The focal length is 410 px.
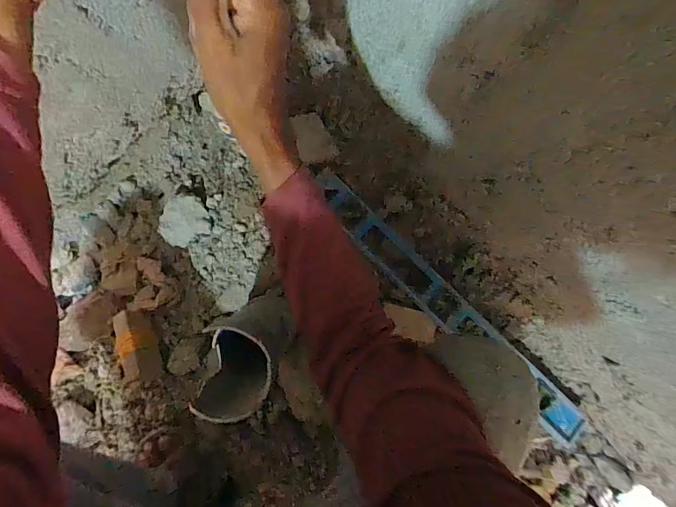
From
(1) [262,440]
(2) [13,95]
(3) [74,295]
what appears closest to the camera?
(2) [13,95]

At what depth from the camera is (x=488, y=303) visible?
725 millimetres

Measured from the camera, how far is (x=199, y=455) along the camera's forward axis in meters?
0.671

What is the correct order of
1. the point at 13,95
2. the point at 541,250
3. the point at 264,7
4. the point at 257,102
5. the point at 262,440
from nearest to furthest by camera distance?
the point at 13,95, the point at 264,7, the point at 257,102, the point at 541,250, the point at 262,440

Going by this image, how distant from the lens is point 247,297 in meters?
0.688

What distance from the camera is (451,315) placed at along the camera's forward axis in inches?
27.51

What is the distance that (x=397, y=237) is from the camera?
0.705 m

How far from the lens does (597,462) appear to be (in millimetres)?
802

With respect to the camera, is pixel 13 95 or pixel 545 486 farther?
pixel 545 486

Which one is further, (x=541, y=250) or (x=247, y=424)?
(x=247, y=424)

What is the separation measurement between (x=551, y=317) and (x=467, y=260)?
0.158m

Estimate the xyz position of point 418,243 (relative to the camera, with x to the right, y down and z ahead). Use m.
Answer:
(0.140, -0.018, 0.713)

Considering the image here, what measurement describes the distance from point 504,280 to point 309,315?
1.354 ft

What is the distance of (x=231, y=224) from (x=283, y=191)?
0.384 meters

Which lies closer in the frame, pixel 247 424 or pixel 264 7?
pixel 264 7

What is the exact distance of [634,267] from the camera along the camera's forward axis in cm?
35.2

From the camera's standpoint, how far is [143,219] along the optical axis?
753mm

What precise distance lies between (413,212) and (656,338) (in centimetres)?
39.2

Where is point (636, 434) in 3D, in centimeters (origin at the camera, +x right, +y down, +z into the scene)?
(45.9, 27.9, 63.3)

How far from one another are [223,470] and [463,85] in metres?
0.668

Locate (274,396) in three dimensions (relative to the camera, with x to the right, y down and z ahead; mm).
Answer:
(-106, 239, 687)

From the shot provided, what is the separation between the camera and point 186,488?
2.177 feet

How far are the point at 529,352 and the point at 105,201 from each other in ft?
2.647
